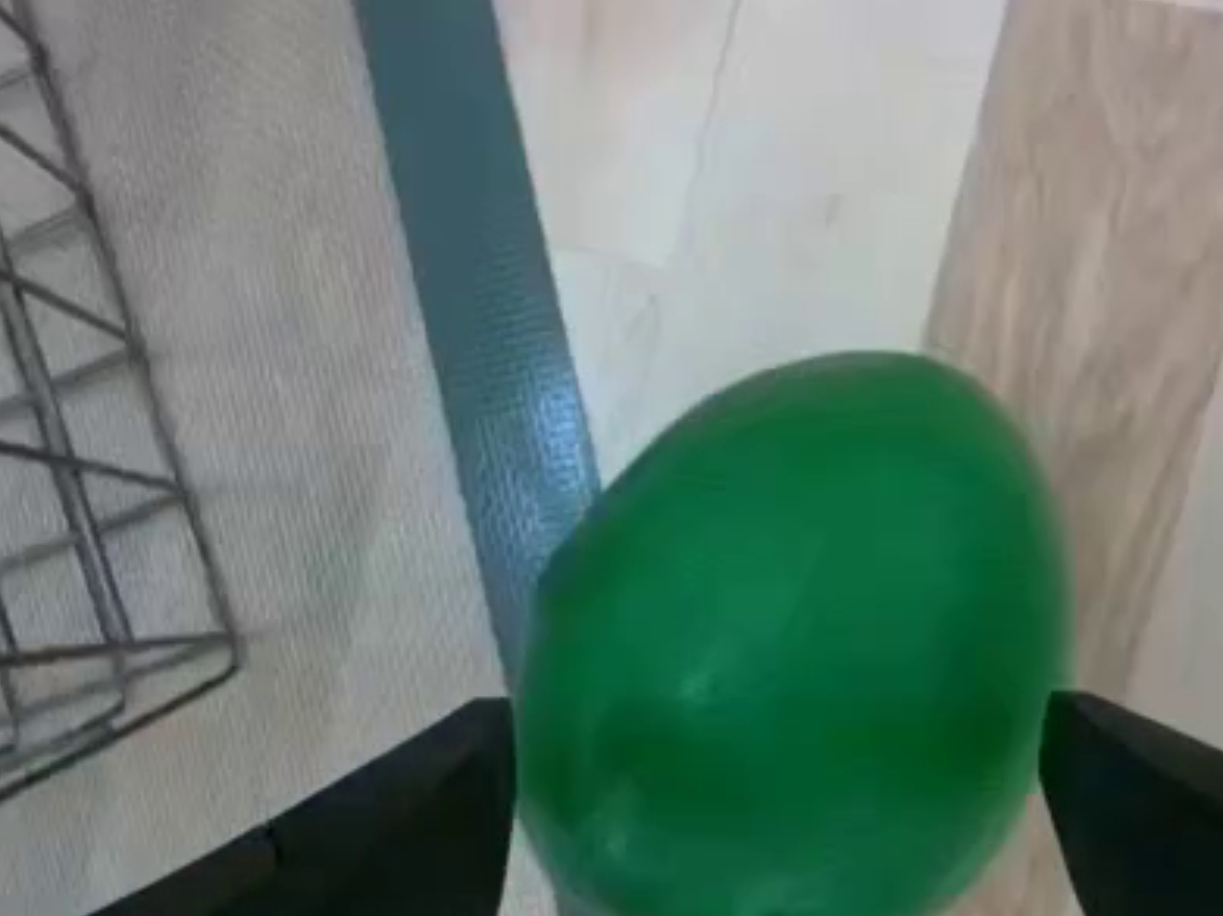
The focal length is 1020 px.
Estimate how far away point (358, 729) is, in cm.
18.7
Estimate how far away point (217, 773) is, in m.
0.192
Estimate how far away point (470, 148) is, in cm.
17.7
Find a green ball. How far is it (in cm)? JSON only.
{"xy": [796, 654], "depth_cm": 11.1}
